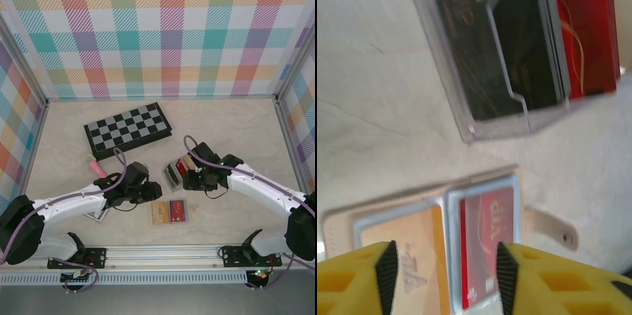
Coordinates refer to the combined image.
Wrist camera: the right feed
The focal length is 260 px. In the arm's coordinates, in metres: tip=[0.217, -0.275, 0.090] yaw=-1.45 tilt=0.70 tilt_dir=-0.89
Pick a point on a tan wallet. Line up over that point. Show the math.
Tan wallet: at (337, 224)
Where the gripper would land: (373, 207)
Offset right in the image ≈ -0.020 m
Offset up in the image ≈ -0.007 m
Image right, in the arm's axes = (cos(yaw), sin(yaw)) = (cos(-1.45), sin(-1.45)) = (0.121, -0.993)
Image up, in the arm's axes = (-sin(yaw), cos(yaw)) = (0.993, 0.121)
Move = offset right × image right + offset up × image up = -0.020 × (0.121, -0.993) + (-0.007) × (0.993, 0.121) = (-0.009, 0.019) m
New position = tip + move = (0.217, -0.275) + (-0.009, 0.019) = (0.208, -0.256) m
Distance to move = √((-0.009)² + 0.019²) = 0.021 m
Lined up before moving (within 0.02 m)? 0.021 ≥ 0.02, so no
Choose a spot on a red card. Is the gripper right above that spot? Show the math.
Red card: at (492, 239)
Where the gripper would land: (373, 207)
Offset right in the image ≈ 0.088 m
Offset up in the image ≈ -0.038 m
Image right, in the arm's axes = (cos(yaw), sin(yaw)) = (cos(-1.45), sin(-1.45)) = (0.121, -0.993)
Image up, in the arm's axes = (-sin(yaw), cos(yaw)) = (0.993, 0.121)
Move = offset right × image right + offset up × image up = 0.088 × (0.121, -0.993) + (-0.038) × (0.993, 0.121) = (-0.027, -0.092) m
New position = tip + move = (0.217, -0.275) + (-0.027, -0.092) = (0.190, -0.367) m
Distance to move = √((-0.027)² + (-0.092)²) = 0.096 m
Lined up (within 0.02 m)? 0.096 ≥ 0.02, so no
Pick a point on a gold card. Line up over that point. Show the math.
Gold card: at (413, 248)
Where the gripper would land: (373, 207)
Offset right in the image ≈ 0.022 m
Offset up in the image ≈ -0.028 m
Image right, in the arm's axes = (cos(yaw), sin(yaw)) = (cos(-1.45), sin(-1.45)) = (0.121, -0.993)
Image up, in the arm's axes = (-sin(yaw), cos(yaw)) = (0.993, 0.121)
Move = offset right × image right + offset up × image up = 0.022 × (0.121, -0.993) + (-0.028) × (0.993, 0.121) = (-0.025, -0.025) m
New position = tip + move = (0.217, -0.275) + (-0.025, -0.025) = (0.192, -0.300) m
Distance to move = √((-0.025)² + (-0.025)²) = 0.035 m
Lined up before moving (within 0.02 m)? 0.035 ≥ 0.02, so no
